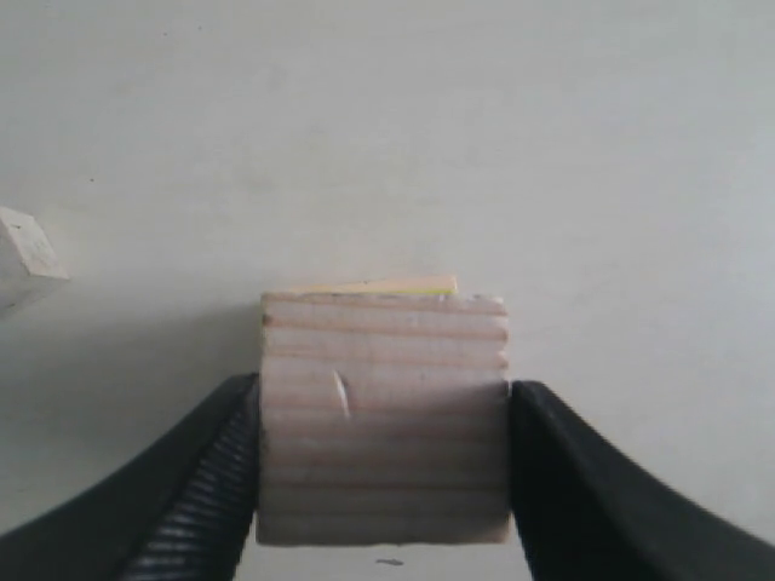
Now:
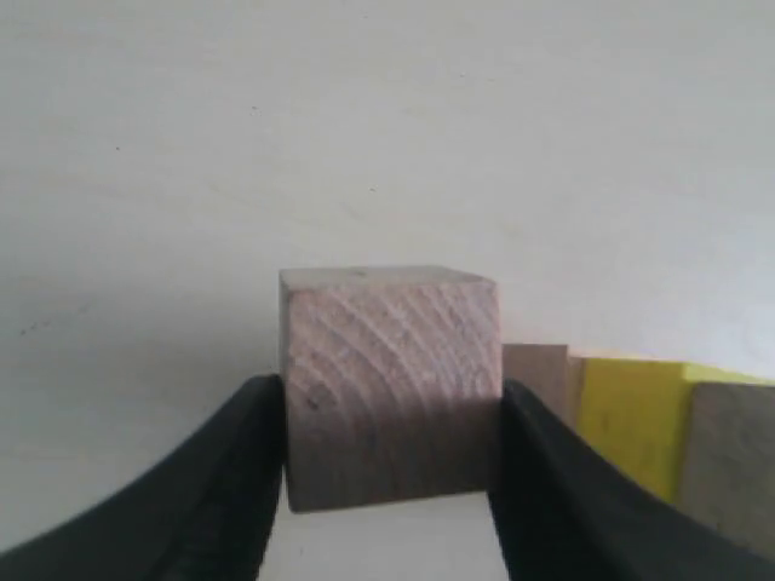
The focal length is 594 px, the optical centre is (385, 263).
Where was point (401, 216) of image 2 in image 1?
[132, 196]
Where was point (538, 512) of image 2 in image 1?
on the gripper
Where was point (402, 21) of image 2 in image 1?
out of view
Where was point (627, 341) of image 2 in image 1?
[419, 264]
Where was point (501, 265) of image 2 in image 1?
[256, 219]
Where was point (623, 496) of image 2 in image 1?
on the gripper
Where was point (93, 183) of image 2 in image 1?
out of view
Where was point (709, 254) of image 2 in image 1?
[500, 145]
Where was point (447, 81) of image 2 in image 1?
[152, 41]
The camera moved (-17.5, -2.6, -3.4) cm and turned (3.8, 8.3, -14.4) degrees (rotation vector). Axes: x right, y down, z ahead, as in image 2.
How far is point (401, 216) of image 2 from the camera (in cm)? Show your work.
Match in image 1: (132, 196)
Lens distortion: small
With the camera's turn undone = (132, 196) rotated by (-3.8, -8.3, 14.4) degrees = (49, 156)
Shift in x = 49 - 401 = -352 px
Pixels from centre = 49 - 385 = -336 px
Depth = (focal length * move right - pixels from centre * move ahead) / shift = (594 * (-17.5) - (-336) * (-3.4)) / (-352) = (-10395 - 1142.4) / (-352) = -11537.4 / (-352) = 32.8 cm
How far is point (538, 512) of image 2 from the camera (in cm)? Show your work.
Match in image 1: it moves with the camera, so can't triangulate
Depth by eye ~ 8.8 cm
